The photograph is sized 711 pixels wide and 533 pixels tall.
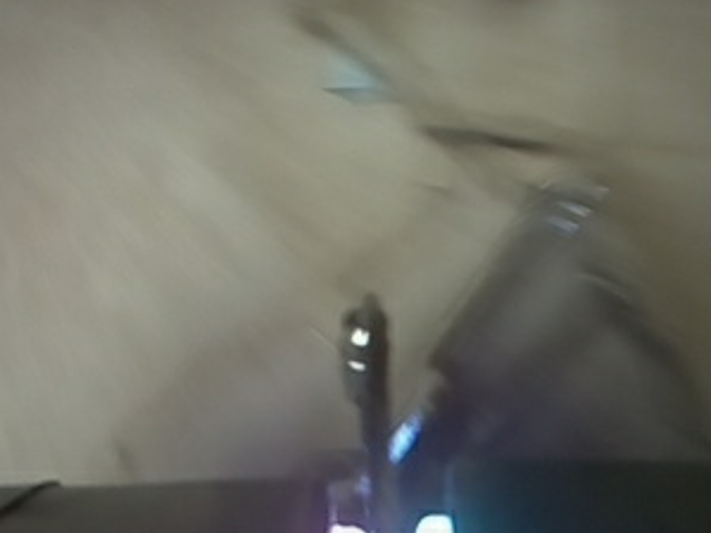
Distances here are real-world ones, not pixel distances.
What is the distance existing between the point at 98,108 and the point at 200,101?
0.047 ft

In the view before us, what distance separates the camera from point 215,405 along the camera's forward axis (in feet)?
0.354

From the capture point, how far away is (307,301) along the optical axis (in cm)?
10.9

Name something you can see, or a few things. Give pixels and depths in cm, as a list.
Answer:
- silver keys [524, 258]: 11.0 cm

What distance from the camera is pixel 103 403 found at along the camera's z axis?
10.7cm

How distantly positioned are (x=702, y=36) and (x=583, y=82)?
1.9 cm

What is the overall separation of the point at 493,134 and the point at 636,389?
0.041 m

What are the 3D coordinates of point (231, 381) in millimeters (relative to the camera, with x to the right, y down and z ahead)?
(-17, 16, 108)

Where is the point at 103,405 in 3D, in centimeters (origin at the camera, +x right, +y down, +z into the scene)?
(-3.4, 1.9, 10.7)

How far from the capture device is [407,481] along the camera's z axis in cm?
10.7

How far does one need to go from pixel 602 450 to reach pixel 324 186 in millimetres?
53

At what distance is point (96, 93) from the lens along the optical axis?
0.109 meters

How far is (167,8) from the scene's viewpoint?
0.361 feet

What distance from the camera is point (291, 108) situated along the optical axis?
0.110m

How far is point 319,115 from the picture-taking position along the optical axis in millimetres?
110
